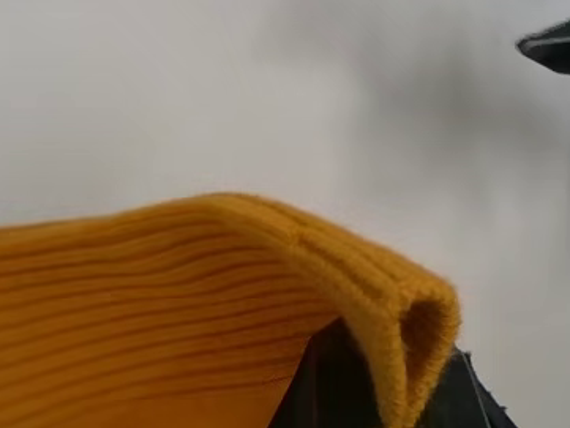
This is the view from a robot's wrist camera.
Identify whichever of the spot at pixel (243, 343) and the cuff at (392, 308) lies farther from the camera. The spot at pixel (243, 343).
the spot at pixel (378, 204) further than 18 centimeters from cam Yep.
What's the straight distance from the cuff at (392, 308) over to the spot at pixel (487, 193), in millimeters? 230 millimeters.
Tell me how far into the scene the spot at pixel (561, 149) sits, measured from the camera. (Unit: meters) 0.343 meters.
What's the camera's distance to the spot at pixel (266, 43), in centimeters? 27.1 centimeters.
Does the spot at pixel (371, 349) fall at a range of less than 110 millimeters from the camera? Yep.
